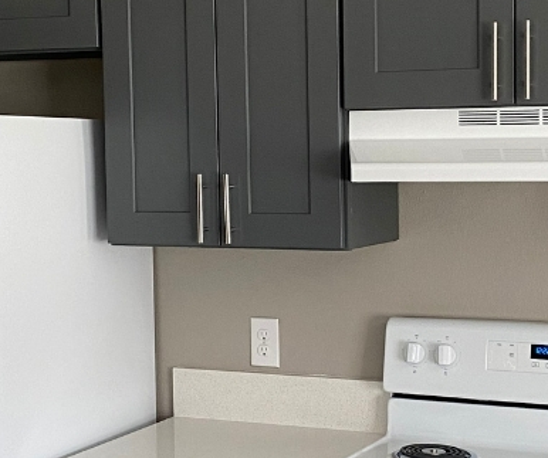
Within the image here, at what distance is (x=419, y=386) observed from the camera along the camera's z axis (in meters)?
3.02

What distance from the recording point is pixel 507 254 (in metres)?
2.98

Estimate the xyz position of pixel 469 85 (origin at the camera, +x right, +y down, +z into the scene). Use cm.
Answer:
(39, -29, 261)

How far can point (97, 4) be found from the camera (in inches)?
119

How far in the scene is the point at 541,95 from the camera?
2547 mm

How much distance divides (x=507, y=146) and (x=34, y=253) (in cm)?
105

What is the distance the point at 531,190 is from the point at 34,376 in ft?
3.87

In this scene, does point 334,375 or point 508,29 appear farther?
point 334,375

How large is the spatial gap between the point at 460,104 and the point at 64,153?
935mm

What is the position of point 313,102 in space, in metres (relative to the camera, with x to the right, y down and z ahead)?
(0.08, -0.27, 2.79)

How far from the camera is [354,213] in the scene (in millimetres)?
2821

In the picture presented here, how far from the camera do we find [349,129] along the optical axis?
277 cm

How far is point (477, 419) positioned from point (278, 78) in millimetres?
889

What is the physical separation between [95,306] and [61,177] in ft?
1.11

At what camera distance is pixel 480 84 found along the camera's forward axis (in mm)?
2604

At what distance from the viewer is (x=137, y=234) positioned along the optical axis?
3.01 m

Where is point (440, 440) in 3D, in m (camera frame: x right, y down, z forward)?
(0.38, 0.49, 3.00)

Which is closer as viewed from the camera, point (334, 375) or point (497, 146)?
point (497, 146)

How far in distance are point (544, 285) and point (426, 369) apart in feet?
1.09

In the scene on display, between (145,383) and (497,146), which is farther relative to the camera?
(145,383)

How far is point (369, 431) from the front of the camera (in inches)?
123
